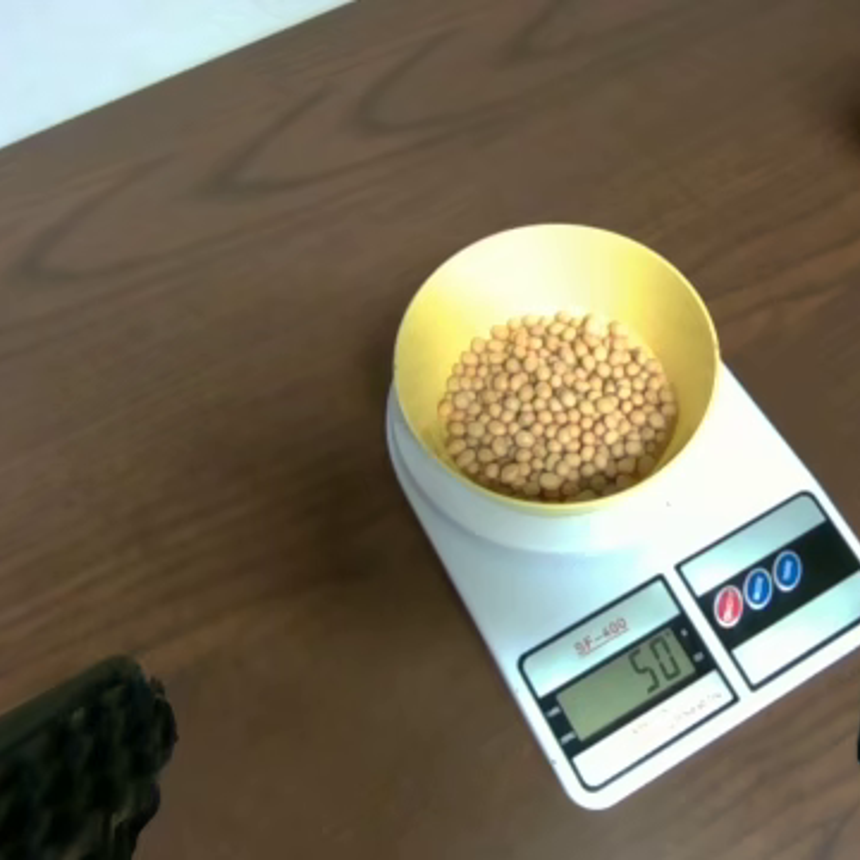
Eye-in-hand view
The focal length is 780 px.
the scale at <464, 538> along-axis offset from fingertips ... 19.8 centimetres
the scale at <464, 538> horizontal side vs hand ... Left
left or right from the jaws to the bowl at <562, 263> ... Right
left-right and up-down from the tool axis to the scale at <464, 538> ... Left by 2.2 centimetres / down by 10.9 centimetres
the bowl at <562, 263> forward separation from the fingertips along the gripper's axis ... 24.9 centimetres
